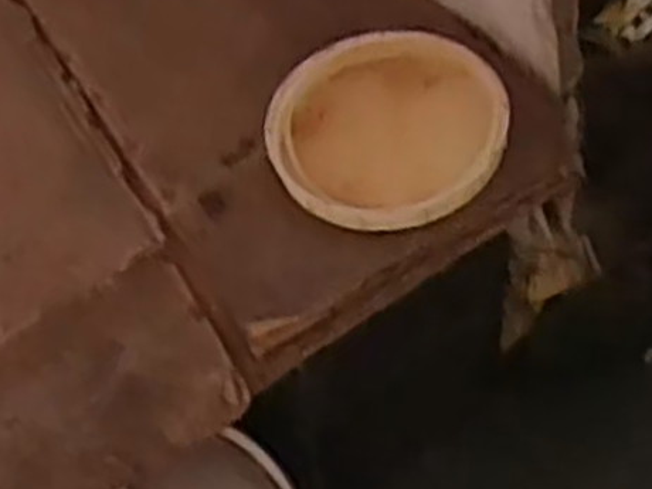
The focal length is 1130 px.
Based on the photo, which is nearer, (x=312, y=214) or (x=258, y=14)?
(x=312, y=214)

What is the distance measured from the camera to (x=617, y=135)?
124.7 centimetres

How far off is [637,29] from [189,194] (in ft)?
1.739

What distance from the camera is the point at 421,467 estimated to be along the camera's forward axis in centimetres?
151.7

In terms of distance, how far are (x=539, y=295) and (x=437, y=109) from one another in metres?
0.357

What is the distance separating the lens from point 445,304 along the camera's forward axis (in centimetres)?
150.6

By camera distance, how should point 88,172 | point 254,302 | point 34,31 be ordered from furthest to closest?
1. point 34,31
2. point 88,172
3. point 254,302

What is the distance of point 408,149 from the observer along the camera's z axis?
1.070 metres

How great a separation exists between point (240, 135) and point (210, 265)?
153 millimetres

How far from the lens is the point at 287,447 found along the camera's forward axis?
1.454 metres

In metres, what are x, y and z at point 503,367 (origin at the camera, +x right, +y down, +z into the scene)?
(0.245, 0.170, 1.538)

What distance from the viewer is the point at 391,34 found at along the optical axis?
3.736ft

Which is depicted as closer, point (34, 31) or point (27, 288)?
point (27, 288)

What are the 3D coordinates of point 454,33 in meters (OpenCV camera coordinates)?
(0.130, -0.214, 1.136)

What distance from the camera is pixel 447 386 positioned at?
1522 millimetres

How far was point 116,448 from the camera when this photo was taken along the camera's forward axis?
39.72 inches

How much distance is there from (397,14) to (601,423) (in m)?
0.688

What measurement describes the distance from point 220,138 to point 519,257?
400 mm

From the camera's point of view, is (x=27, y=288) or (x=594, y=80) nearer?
(x=27, y=288)

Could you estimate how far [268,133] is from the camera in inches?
43.69

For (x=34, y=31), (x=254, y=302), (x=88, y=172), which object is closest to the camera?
(x=254, y=302)

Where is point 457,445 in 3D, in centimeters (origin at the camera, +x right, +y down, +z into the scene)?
(17.9, 27.6, 153.2)

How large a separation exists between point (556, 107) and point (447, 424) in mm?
574
